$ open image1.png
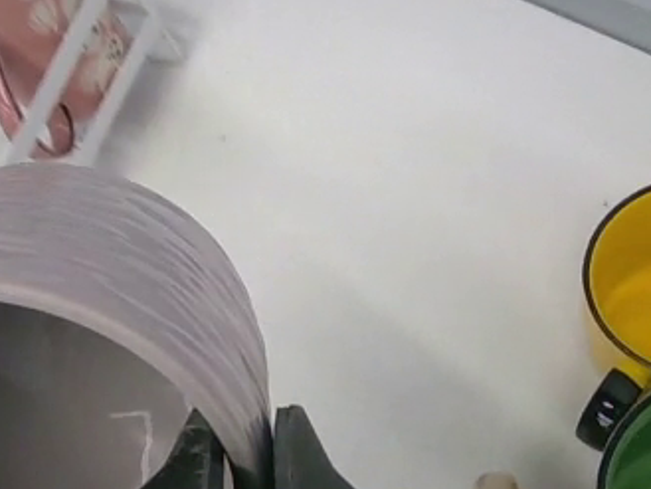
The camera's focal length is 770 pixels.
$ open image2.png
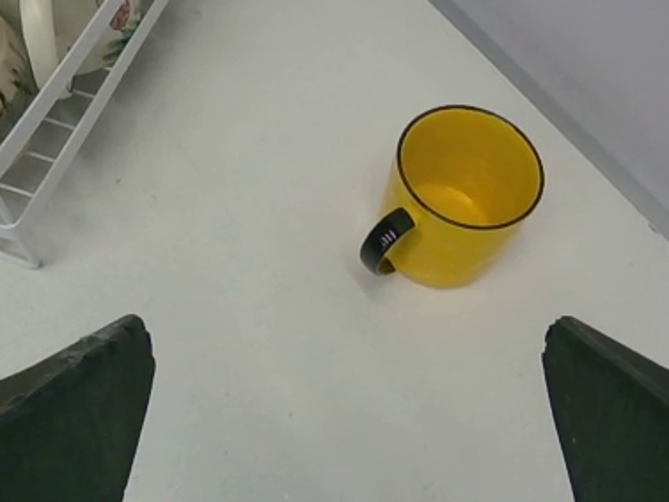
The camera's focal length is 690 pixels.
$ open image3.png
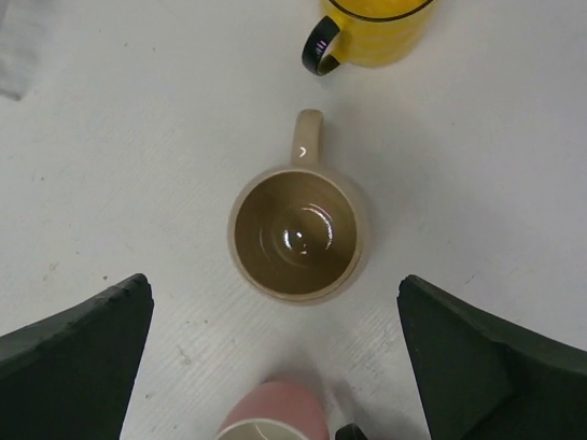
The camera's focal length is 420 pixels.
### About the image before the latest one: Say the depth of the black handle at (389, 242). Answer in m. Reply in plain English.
Relative to the camera, the black handle at (389, 242) sits at a depth of 0.388 m.

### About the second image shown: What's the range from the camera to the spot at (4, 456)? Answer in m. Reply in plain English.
The distance between the lens and the spot at (4, 456) is 0.088 m.

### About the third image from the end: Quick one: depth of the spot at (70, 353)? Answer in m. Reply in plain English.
Seen from the camera, the spot at (70, 353) lies at a depth of 0.187 m.

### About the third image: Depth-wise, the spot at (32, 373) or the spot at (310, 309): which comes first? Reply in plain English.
Between the spot at (310, 309) and the spot at (32, 373), the nearer to the camera turns out to be the spot at (32, 373).

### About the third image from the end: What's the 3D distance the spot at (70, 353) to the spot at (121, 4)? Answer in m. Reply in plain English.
distance from the spot at (70, 353) to the spot at (121, 4) is roughly 0.395 m

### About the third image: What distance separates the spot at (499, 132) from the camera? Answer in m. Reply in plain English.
In camera coordinates, the spot at (499, 132) has a depth of 0.340 m.

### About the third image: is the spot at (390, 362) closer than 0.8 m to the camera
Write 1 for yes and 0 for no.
1

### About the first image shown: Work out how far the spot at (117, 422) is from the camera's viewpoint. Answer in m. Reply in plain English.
In camera coordinates, the spot at (117, 422) has a depth of 0.191 m.

